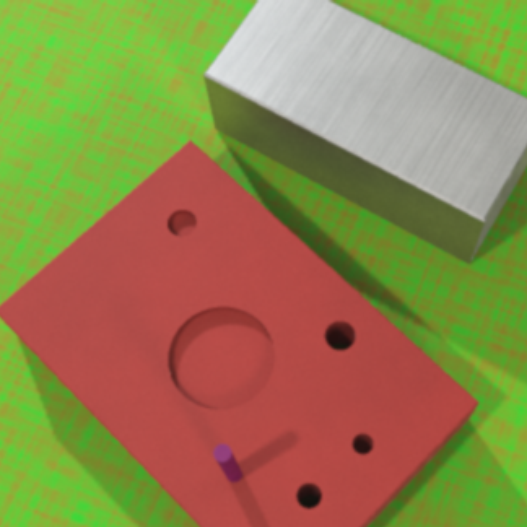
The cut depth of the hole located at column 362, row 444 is 11 millimetres.
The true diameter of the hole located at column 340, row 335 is 9 millimetres.
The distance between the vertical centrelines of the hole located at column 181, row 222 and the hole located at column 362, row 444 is 90 millimetres.
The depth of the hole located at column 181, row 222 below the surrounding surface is 3 millimetres.
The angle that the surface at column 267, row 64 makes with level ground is 0°.
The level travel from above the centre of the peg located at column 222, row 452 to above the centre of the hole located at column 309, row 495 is 22 millimetres.
